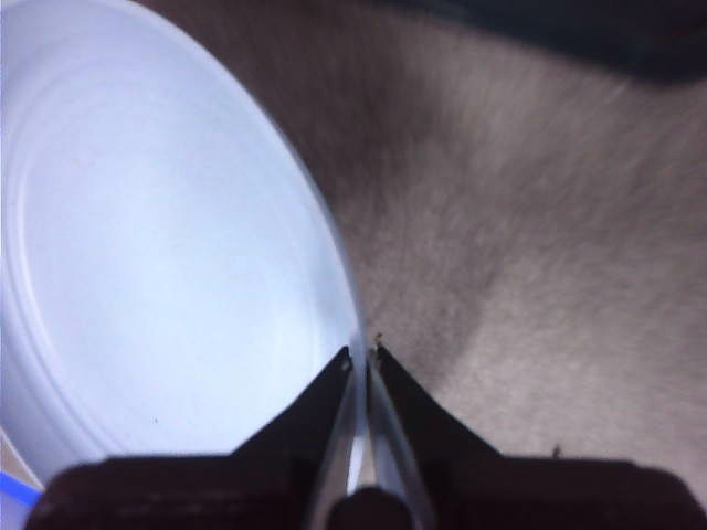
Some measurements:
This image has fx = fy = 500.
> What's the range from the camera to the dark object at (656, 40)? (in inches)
5.5 inches
